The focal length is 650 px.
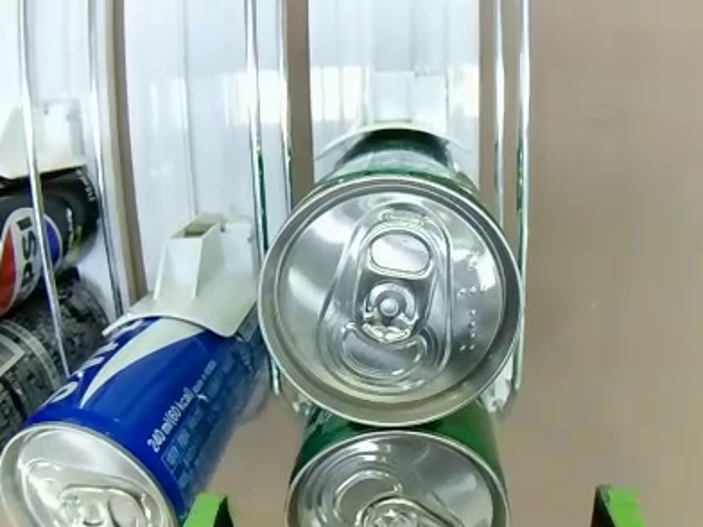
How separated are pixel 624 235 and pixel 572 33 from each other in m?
0.087

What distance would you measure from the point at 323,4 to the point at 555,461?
22.7 centimetres

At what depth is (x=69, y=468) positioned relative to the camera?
14.2cm

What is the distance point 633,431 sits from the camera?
0.282 meters

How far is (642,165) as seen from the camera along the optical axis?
24.7cm

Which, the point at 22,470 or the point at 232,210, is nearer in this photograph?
the point at 22,470

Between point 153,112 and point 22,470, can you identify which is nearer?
point 22,470

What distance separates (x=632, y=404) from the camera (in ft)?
0.912

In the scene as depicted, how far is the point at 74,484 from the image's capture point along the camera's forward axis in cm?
14.2

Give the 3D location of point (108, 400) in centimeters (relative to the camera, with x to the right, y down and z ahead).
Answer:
(-6.2, 3.3, 15.4)

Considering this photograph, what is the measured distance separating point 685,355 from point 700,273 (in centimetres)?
4.0

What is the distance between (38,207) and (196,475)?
103 mm

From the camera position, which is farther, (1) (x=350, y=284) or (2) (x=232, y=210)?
(2) (x=232, y=210)

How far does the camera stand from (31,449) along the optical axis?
143 millimetres

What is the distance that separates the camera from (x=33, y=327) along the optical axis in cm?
22.4

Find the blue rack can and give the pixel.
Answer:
(124, 447)

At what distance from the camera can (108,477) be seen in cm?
14.1

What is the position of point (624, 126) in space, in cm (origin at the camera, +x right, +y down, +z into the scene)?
(10.9, -5.7, 24.4)
